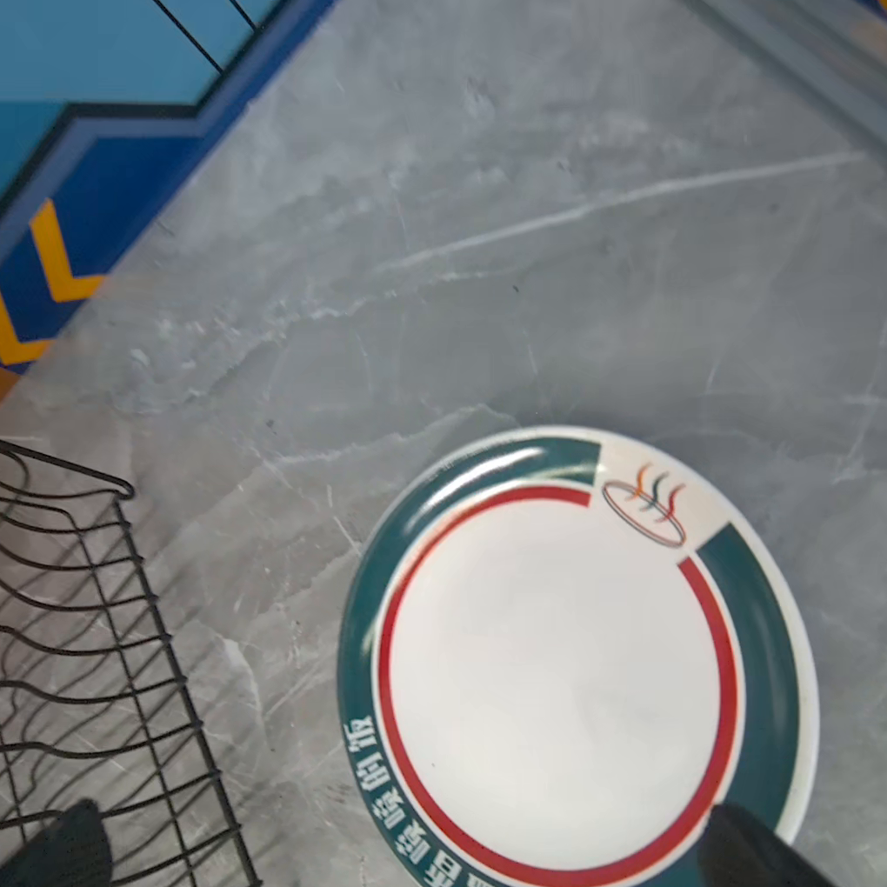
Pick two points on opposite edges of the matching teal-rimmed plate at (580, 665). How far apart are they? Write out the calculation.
Real size ≈ 17.5 cm
Edge pixels: (414, 878), (733, 507)
Size in pixels = √((733 - 414)² + (878 - 507)²) = 489 px
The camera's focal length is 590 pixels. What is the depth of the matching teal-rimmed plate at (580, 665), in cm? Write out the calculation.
Depth = focal length × real size / size in pixels = 590 × 17.5 / 489 = 21.1 cm
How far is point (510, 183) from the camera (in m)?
0.311
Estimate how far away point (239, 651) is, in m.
0.344
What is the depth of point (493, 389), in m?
0.292
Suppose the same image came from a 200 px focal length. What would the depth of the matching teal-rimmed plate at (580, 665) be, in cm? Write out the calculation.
Depth = focal length × real size / size in pixels = 200 × 17.5 / 489 = 7.2 cm
